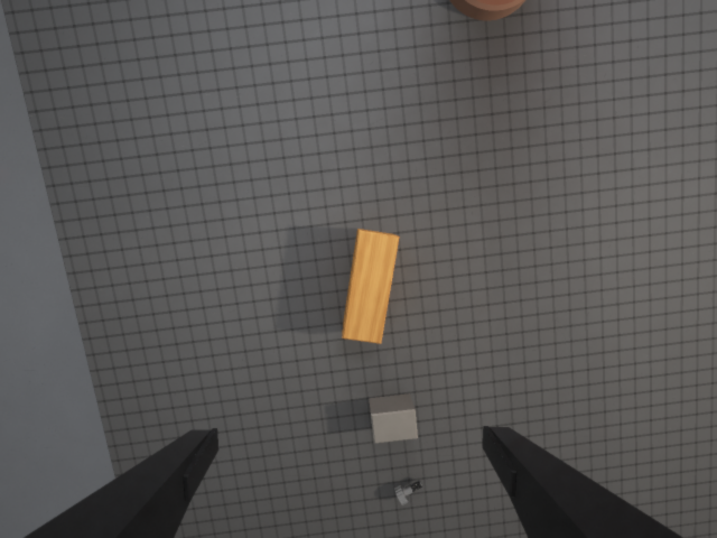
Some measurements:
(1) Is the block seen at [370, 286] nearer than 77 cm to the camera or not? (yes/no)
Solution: Yes.
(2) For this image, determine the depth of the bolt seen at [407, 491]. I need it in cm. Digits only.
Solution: 39.7
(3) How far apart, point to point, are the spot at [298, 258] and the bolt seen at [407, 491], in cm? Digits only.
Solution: 27.4
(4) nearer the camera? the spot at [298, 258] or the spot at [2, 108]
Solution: spot at [298, 258]
